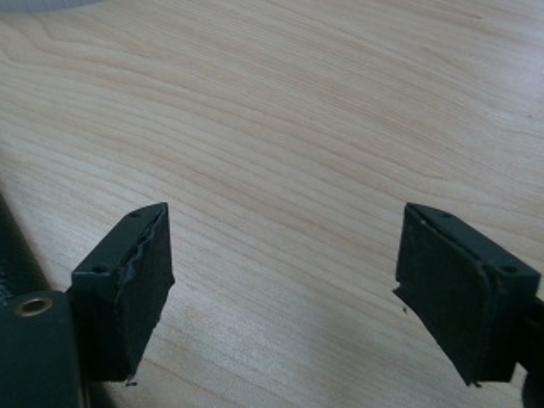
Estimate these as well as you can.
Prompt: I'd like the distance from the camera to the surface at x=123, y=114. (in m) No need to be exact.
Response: The surface at x=123, y=114 sits about 0.17 metres away.

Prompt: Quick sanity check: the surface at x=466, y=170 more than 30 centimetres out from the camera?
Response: No.

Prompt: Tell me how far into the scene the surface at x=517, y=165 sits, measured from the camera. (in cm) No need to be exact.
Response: 18 centimetres, roughly.

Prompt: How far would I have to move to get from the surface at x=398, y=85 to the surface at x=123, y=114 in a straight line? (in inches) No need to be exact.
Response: Looks like 6 inches.

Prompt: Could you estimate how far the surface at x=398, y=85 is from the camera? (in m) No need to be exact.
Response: Roughly 0.20 metres.

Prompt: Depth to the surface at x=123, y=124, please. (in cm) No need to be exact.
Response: Depth: 17 centimetres.

